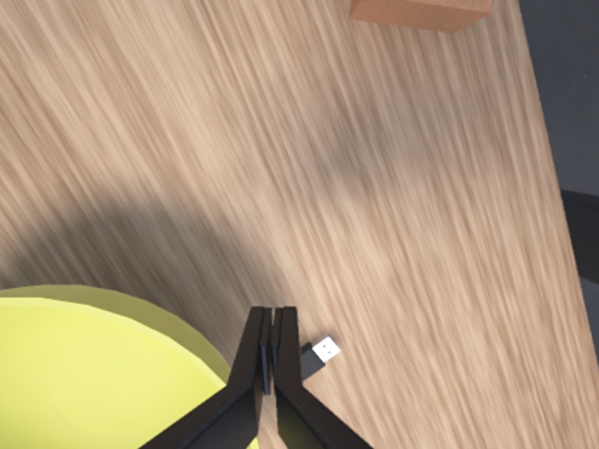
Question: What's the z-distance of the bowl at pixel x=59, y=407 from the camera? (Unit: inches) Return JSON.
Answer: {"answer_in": 8.2}

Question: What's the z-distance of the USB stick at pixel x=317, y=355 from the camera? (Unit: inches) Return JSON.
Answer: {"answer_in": 8.3}

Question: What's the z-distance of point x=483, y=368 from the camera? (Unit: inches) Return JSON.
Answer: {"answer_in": 9.1}

